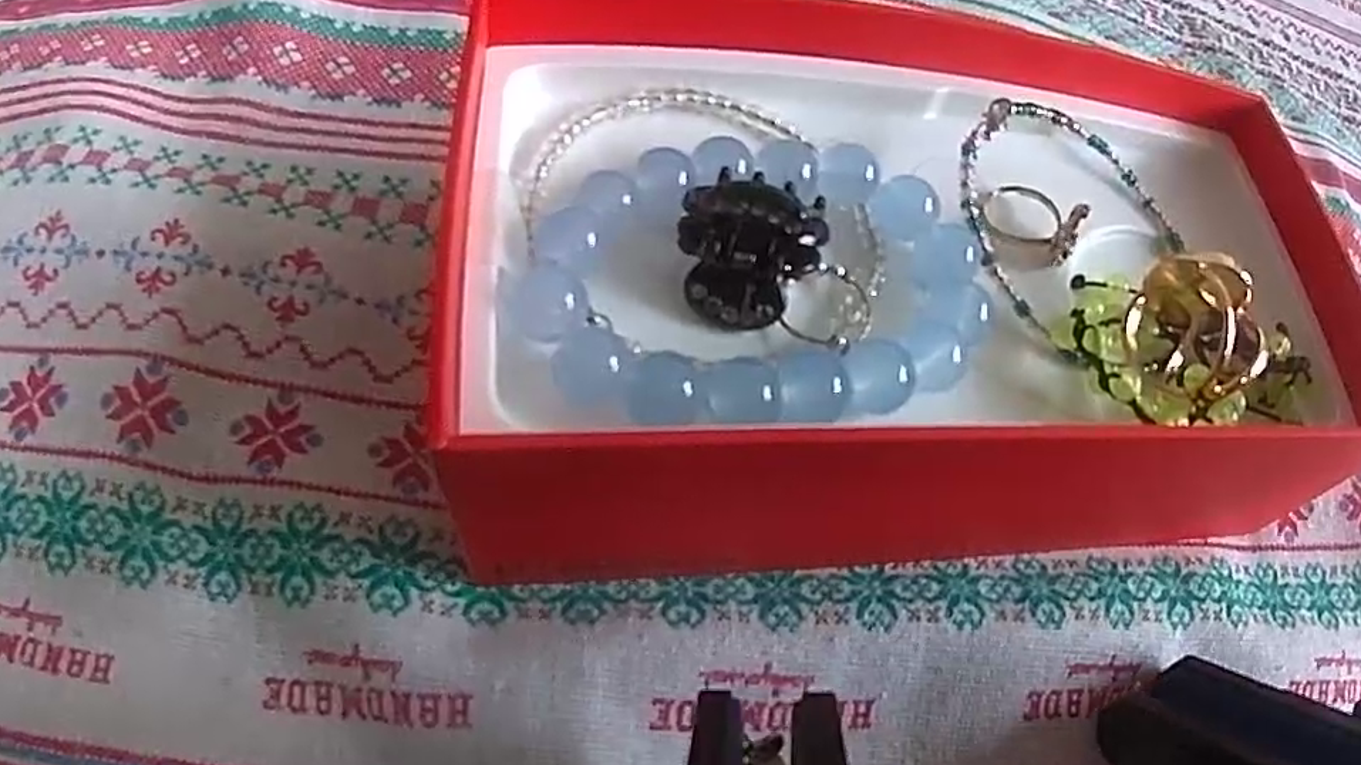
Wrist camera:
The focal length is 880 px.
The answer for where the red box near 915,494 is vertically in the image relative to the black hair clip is down.
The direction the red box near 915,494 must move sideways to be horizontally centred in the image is left.
